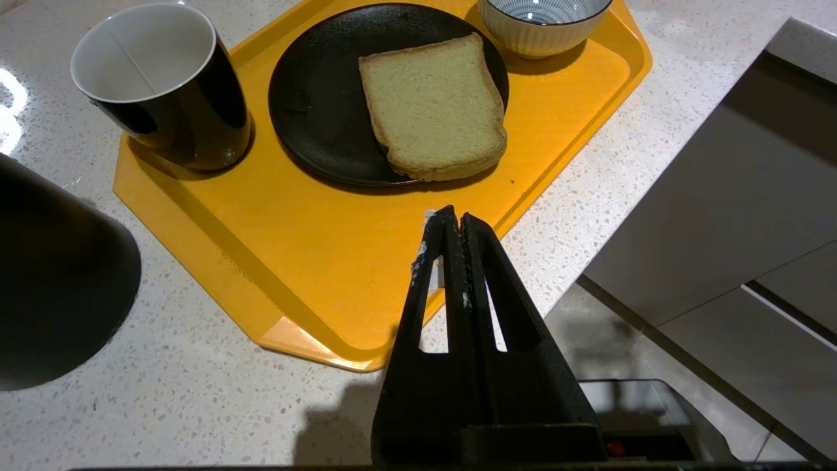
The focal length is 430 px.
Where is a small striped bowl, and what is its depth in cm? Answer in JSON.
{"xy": [539, 27], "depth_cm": 33.2}
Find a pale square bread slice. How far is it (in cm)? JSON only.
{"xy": [434, 102], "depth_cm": 34.3}
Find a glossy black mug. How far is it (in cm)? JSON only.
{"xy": [152, 70], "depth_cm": 31.3}
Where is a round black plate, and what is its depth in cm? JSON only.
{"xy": [315, 95], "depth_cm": 36.7}
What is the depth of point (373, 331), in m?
0.289
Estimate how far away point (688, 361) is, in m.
1.051
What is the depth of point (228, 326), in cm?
29.4
